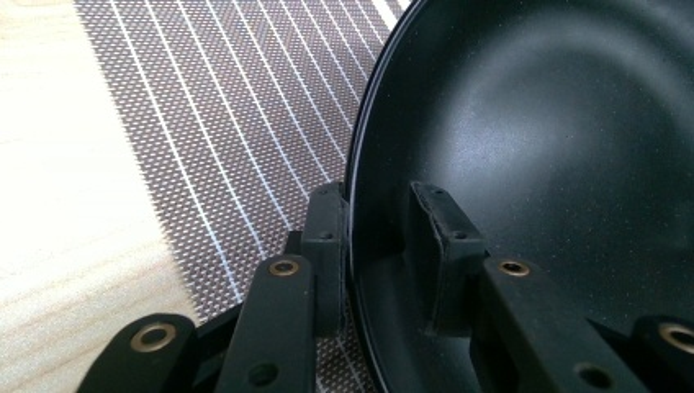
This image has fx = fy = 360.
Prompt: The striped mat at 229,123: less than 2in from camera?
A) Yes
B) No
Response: B) No

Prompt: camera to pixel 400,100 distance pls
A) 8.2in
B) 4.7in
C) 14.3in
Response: B) 4.7in

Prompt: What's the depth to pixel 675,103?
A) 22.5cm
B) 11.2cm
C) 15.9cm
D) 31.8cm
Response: C) 15.9cm

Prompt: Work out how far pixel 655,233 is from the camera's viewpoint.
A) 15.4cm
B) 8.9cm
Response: A) 15.4cm

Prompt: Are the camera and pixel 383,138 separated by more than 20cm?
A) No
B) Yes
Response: A) No

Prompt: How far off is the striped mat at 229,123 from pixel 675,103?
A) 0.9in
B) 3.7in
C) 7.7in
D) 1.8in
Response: C) 7.7in

